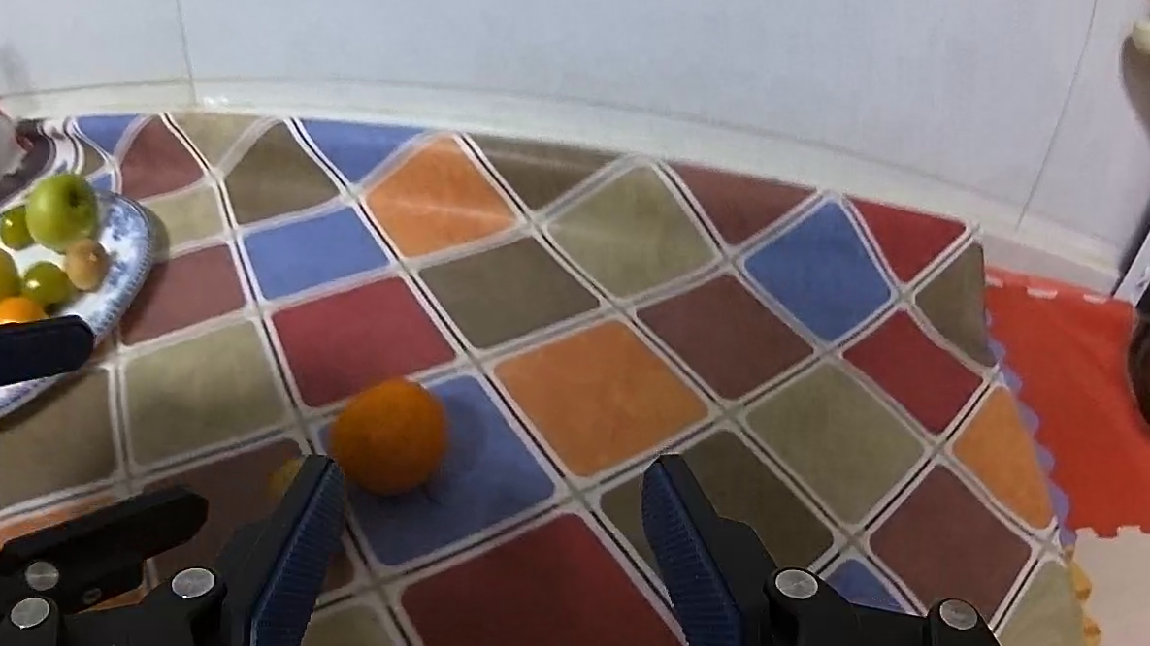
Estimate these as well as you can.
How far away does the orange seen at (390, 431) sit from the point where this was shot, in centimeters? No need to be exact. 19 cm
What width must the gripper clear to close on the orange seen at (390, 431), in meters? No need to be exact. 0.04 m
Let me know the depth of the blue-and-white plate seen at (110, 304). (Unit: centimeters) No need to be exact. 26 cm
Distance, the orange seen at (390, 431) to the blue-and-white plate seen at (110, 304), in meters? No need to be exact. 0.18 m
